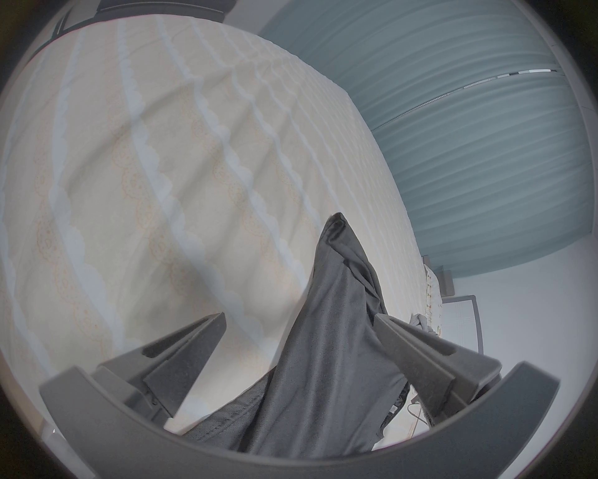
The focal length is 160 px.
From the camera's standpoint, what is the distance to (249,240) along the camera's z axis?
140 millimetres

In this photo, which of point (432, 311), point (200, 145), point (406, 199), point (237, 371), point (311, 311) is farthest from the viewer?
point (406, 199)

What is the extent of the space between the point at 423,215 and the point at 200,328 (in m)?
1.672

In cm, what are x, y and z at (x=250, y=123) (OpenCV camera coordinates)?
(-5.9, -14.3, 17.0)

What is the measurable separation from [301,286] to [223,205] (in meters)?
0.112

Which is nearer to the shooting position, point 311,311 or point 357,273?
point 311,311

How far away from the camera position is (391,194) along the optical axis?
0.694 m

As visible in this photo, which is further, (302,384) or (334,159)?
(334,159)

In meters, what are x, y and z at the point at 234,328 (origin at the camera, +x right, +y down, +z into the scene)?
(-0.050, 0.069, 0.111)

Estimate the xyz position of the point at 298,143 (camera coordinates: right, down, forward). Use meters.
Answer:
(0.000, -0.150, 0.230)

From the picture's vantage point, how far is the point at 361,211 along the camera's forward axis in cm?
33.7

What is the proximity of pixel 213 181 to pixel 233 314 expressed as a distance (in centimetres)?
11.2

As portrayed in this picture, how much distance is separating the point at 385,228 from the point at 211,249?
18.67 inches

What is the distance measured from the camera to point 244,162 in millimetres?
153

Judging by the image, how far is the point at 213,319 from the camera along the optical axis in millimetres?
78

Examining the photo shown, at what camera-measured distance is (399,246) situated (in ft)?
1.793

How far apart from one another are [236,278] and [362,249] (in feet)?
0.614

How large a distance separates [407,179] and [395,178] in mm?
105

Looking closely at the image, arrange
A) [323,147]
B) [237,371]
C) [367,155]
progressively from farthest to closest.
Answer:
[367,155] → [323,147] → [237,371]

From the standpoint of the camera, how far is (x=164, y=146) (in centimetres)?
9.9

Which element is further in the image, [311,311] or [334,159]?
[334,159]

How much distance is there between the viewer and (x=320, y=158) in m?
0.265

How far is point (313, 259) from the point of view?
193 mm
